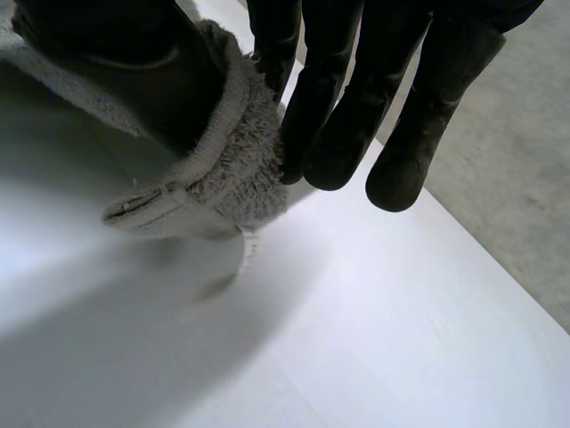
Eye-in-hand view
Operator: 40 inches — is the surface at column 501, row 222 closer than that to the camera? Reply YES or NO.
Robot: YES.
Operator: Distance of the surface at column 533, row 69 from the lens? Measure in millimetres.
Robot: 524 millimetres.
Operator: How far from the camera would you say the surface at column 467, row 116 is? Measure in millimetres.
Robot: 584 millimetres.
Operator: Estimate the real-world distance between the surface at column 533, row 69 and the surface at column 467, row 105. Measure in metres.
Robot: 0.098 metres.
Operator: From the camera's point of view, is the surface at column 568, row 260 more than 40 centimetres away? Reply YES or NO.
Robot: YES.
